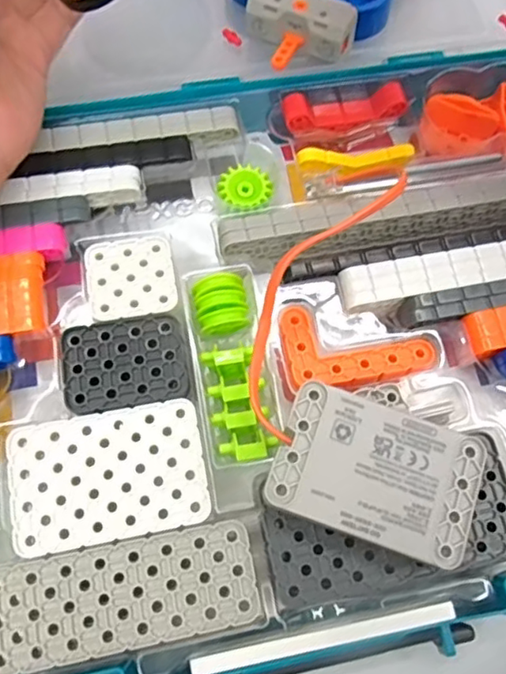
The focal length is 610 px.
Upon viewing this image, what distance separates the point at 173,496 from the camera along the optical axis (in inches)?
9.65

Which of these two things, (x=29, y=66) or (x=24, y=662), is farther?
(x=29, y=66)

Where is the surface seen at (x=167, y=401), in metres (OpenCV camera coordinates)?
(-0.036, 0.027, 0.256)

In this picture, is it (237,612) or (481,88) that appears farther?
(481,88)

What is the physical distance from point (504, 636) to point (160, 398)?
182 mm

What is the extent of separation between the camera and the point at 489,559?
0.239m

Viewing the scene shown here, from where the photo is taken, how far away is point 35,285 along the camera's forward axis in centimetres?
27.4

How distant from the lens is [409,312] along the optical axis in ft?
0.902

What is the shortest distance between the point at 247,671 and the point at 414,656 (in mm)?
80

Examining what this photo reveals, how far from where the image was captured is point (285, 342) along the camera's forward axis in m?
0.268

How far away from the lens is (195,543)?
0.785 ft

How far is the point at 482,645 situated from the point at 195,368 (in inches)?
6.83

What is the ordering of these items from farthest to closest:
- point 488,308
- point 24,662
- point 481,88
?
1. point 481,88
2. point 488,308
3. point 24,662

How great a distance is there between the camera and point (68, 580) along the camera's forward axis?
0.765ft

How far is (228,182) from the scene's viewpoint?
299mm

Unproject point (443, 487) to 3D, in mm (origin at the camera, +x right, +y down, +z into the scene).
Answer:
(72, 57, 229)

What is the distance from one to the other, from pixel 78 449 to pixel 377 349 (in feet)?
0.435

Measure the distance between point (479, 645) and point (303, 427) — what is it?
131mm

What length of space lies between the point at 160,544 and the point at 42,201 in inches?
6.28

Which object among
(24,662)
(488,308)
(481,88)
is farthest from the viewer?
(481,88)

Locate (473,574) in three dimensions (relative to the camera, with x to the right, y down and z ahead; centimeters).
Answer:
(8.6, 9.3, 23.7)

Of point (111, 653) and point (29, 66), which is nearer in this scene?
point (111, 653)

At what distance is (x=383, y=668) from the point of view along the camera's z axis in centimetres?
26.2
